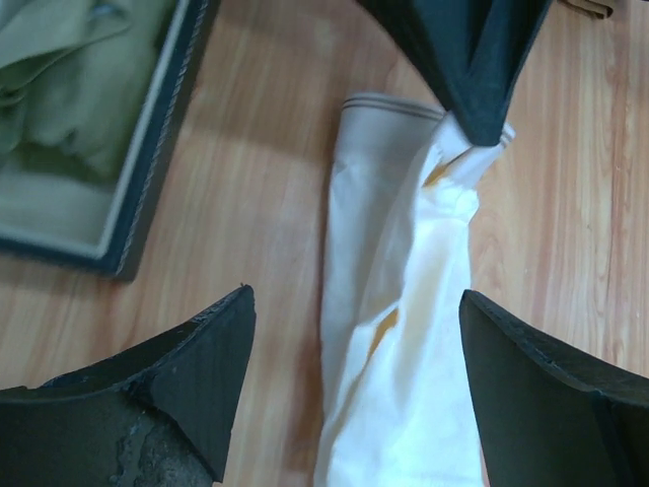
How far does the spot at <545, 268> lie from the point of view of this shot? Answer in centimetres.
approx. 27.4 cm

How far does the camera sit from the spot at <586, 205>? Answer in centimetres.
approx. 29.1 cm

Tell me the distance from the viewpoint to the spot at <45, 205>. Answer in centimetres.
approx. 20.3 cm

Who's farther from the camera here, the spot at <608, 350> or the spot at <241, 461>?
the spot at <608, 350>

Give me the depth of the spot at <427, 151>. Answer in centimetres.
approx. 19.0 cm

